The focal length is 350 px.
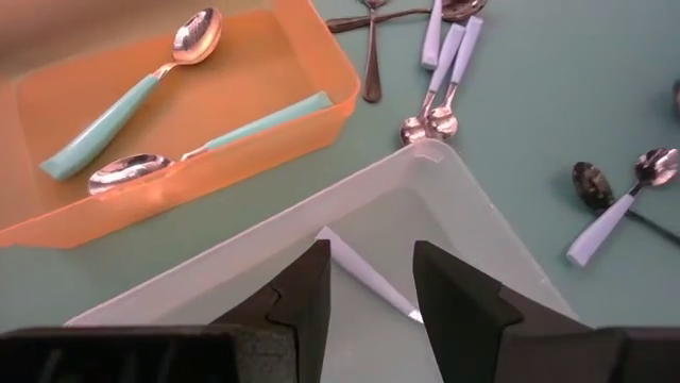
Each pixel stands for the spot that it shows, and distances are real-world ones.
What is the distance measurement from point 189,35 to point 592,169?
1.199 ft

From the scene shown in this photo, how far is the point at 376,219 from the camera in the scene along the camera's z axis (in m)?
0.28

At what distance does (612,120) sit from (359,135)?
24.9 cm

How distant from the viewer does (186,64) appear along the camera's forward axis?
30.4 cm

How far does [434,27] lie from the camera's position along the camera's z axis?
0.34 meters

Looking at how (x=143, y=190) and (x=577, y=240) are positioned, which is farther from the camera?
(x=577, y=240)

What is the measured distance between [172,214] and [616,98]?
426 millimetres

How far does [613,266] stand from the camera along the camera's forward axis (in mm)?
279

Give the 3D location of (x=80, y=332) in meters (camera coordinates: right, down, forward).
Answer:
(-0.027, 0.014, 0.035)

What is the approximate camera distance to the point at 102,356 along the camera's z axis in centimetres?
3.6

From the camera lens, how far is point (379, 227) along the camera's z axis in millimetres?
273

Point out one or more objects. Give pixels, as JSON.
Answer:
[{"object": "clear plastic square tray", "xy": [468, 213]}]

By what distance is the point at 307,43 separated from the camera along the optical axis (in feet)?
0.96

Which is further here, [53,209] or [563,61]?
[563,61]

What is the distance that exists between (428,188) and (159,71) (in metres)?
0.25

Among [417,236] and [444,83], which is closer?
[417,236]

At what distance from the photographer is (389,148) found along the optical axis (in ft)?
0.98

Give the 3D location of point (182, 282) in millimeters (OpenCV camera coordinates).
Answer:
(-113, 62, 241)
